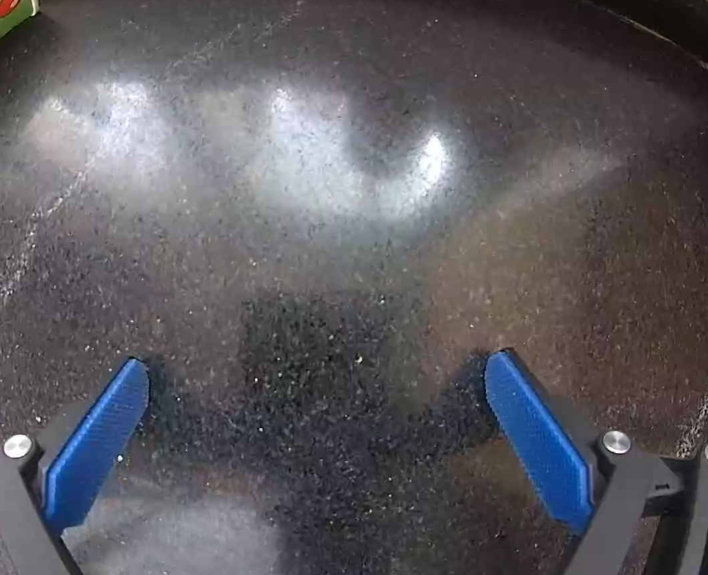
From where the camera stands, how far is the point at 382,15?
13.6 cm

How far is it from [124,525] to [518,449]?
0.115 meters

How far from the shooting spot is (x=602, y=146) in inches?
5.31

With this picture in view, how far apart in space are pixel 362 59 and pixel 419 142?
0.038m

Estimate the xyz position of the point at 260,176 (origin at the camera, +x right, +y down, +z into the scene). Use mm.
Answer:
(-28, -33, 119)

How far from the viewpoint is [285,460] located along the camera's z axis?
0.107 meters

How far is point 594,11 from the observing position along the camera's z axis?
0.155 meters

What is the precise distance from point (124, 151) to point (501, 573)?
0.616 ft

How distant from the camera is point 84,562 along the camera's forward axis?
94 mm

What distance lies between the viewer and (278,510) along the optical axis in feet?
0.343

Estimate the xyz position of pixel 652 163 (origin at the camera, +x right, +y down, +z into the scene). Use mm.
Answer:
(129, -48, 137)

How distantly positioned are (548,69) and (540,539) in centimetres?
17.6

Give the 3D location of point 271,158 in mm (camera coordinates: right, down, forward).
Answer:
(-25, -39, 121)

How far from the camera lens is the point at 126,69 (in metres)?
0.122

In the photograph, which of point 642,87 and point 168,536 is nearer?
point 168,536

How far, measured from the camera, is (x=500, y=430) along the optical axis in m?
0.114

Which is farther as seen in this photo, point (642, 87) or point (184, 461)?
point (642, 87)

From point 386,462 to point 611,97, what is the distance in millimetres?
169

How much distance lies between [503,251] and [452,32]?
9.0 centimetres

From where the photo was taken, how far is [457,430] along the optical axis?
0.113 meters
